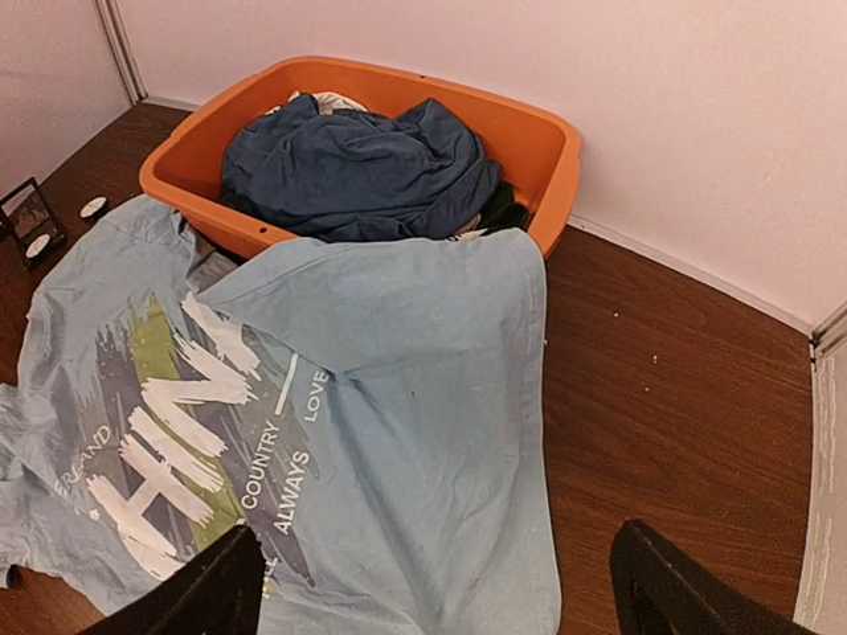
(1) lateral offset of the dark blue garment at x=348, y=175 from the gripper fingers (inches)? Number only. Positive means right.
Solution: -3.1
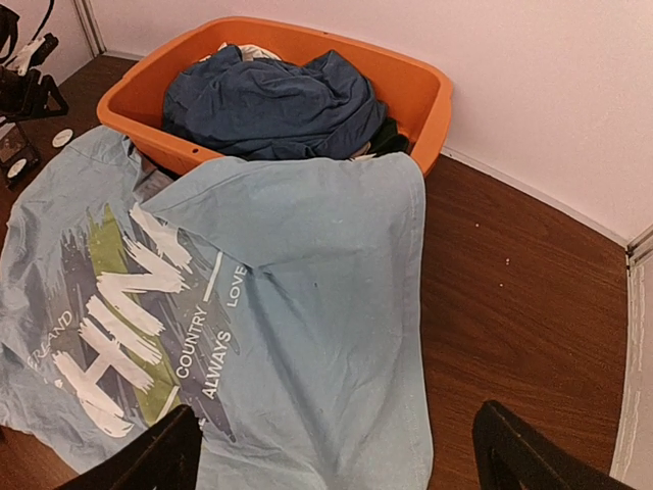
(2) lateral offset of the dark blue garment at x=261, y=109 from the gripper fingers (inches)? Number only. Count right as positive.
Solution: -3.3
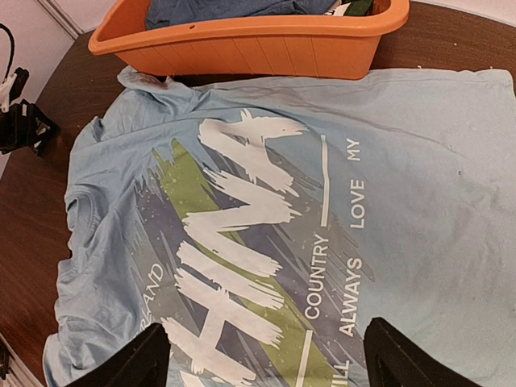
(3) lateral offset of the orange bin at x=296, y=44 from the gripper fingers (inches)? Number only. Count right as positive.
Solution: 1.2
